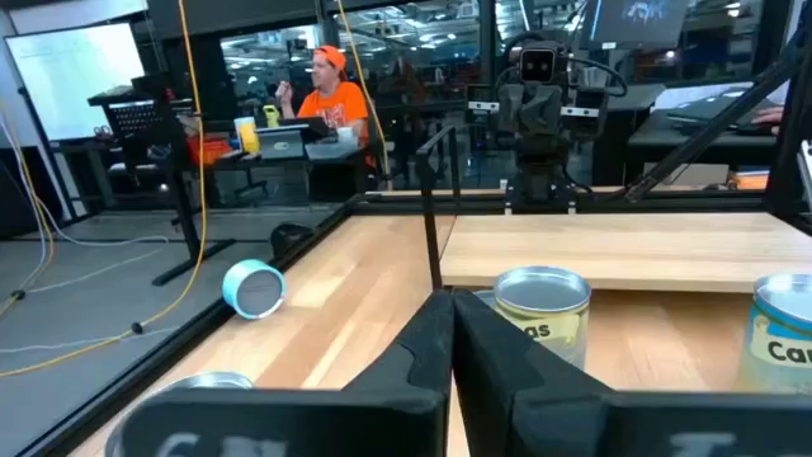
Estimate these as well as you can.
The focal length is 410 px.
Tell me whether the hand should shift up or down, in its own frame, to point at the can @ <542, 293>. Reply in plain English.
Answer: To aim directly at the can @ <542, 293>, the end effector must shift, in its own frame, down.
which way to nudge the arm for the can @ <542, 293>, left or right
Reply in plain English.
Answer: To center on the can @ <542, 293>, the arm must translate right.
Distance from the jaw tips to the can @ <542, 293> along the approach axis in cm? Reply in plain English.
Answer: The can @ <542, 293> lies ahead of the gripper tips, along the gripper axis, by 15.9 cm.
